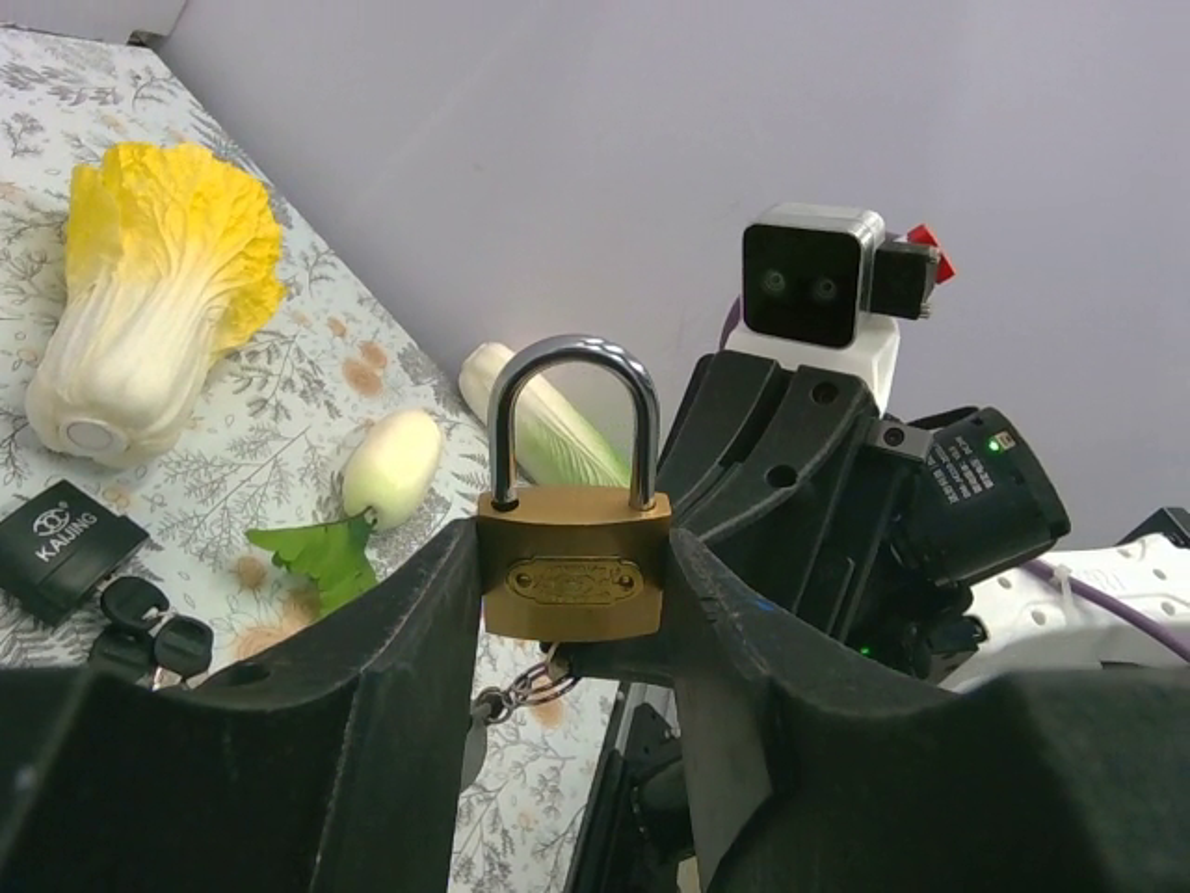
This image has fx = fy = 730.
**Question:** If the brass padlock and the thin key at x=121, y=652 swapped places, would the brass padlock end up farther left in the picture?
**Answer:** yes

**Question:** If the brass padlock drifted to the right in the image and the thin key at x=121, y=652 didn't move, would the two get closer horizontally?
**Answer:** no

